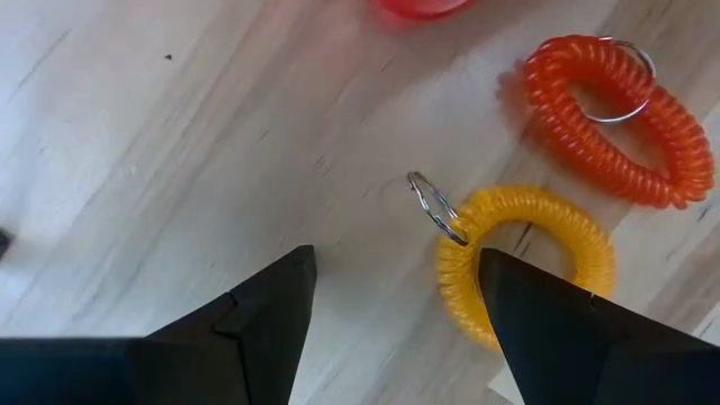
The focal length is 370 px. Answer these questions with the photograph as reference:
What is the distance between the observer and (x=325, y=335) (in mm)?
110

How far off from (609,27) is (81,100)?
14.7cm

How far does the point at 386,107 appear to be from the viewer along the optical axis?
102 mm

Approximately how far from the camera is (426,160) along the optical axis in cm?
10.4

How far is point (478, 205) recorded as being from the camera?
10.3 centimetres

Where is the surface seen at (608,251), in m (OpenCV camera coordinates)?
(0.073, 0.014, 0.108)

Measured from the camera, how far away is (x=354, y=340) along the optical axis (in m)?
0.111

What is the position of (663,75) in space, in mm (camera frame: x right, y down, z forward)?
(87, -38, 105)

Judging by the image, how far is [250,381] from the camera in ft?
0.209

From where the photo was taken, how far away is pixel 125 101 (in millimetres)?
98

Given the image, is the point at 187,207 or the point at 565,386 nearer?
the point at 565,386

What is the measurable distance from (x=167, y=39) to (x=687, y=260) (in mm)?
167

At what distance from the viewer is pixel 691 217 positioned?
11.1 cm

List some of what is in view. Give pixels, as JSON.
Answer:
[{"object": "metal ring", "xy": [433, 208]}]

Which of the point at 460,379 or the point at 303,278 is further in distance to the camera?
the point at 460,379

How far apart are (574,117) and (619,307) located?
0.166 ft

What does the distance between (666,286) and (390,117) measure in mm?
102

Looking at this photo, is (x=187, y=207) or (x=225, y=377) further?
(x=187, y=207)
